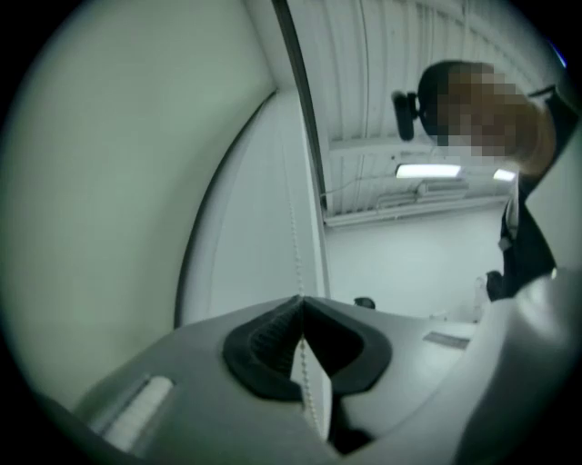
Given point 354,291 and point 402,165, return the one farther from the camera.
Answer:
point 354,291
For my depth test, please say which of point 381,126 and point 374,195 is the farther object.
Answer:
point 374,195
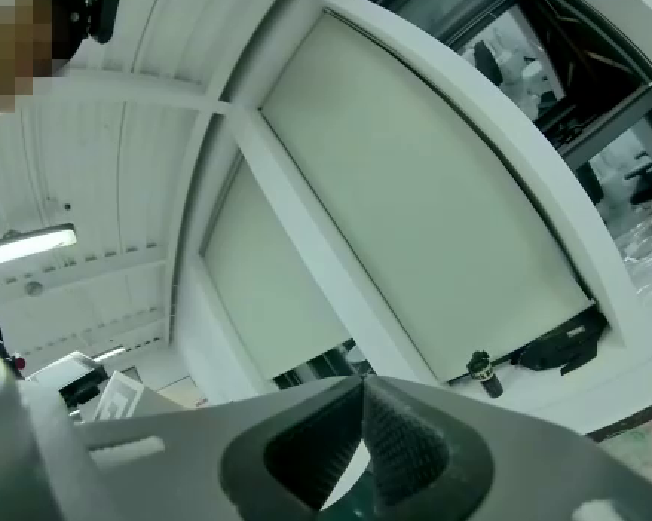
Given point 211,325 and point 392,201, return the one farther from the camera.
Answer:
point 211,325
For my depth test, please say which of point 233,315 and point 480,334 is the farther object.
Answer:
point 233,315
